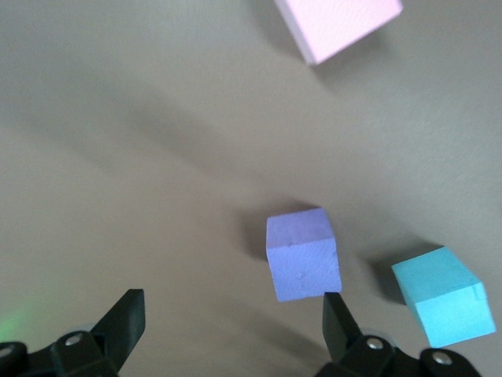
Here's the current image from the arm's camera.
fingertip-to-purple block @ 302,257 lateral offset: 52 millimeters to the right
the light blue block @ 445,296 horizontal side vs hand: right
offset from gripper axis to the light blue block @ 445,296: 183 millimeters to the right / 41 millimeters down
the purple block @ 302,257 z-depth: 260 millimeters
